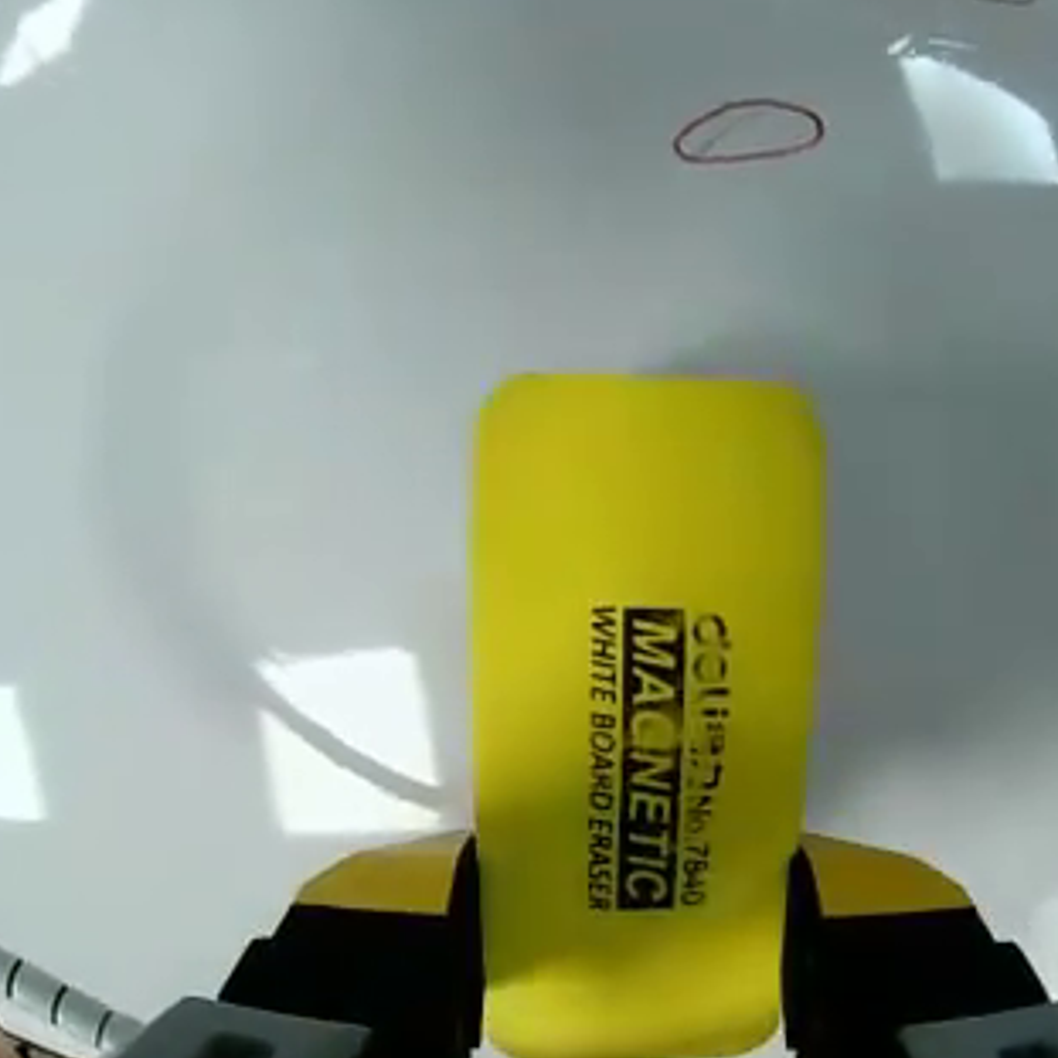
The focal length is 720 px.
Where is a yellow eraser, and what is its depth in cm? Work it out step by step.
Pixel: (651, 532)
Edges: (474, 717), (811, 717)
Span in the image = 811 - 474 = 337 px
True span: about 4.3 cm
Depth = focal length * true span / span in the image = 720 * 4.3 / 337 = 9.2 cm
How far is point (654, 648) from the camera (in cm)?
8.8
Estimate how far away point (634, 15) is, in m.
0.167
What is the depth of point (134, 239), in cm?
16.5
